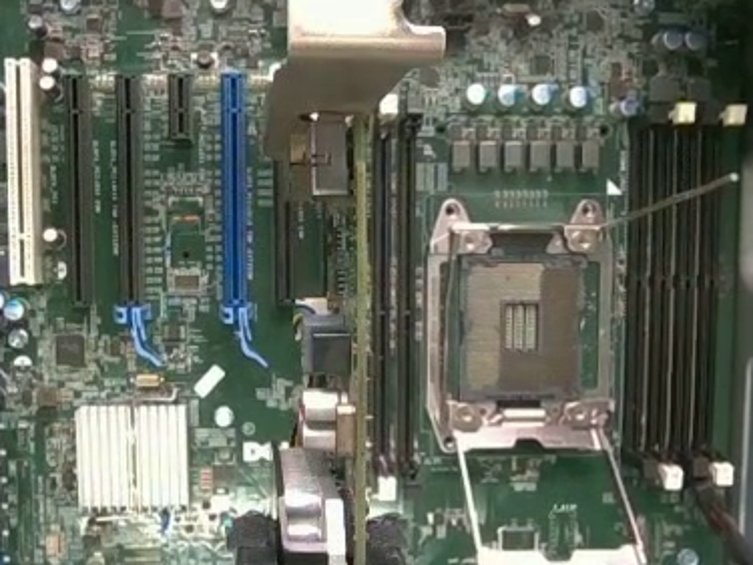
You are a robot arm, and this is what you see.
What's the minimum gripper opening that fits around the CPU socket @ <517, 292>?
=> approx. 3.0 in
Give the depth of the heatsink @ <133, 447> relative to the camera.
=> approx. 12.5 in
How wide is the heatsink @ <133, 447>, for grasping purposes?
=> approx. 1.7 in
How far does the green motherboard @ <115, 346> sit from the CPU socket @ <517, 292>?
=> approx. 6.4 in
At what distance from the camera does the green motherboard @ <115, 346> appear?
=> approx. 12.5 in
